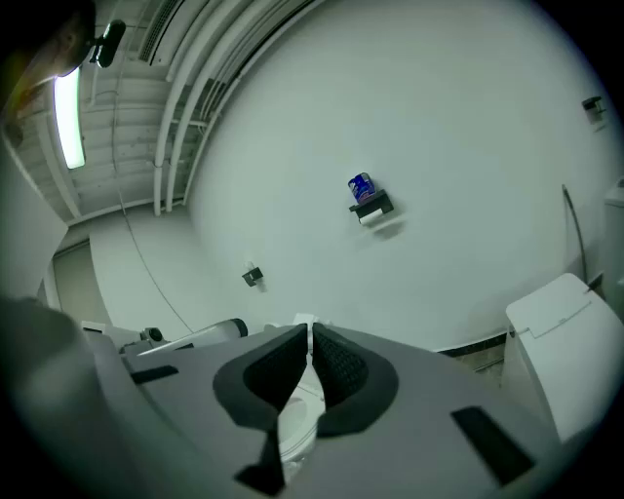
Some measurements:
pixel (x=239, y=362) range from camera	0.056 metres
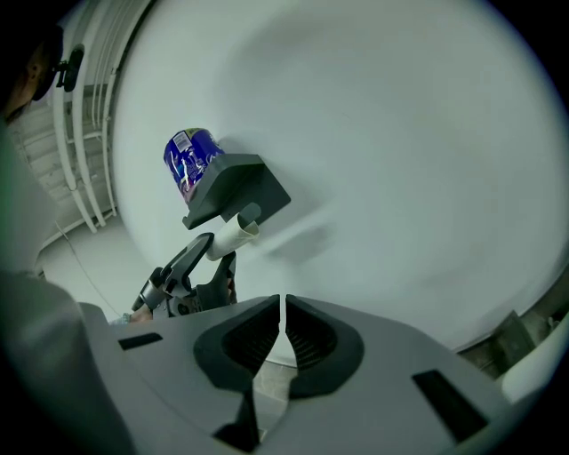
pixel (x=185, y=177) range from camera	0.159 metres
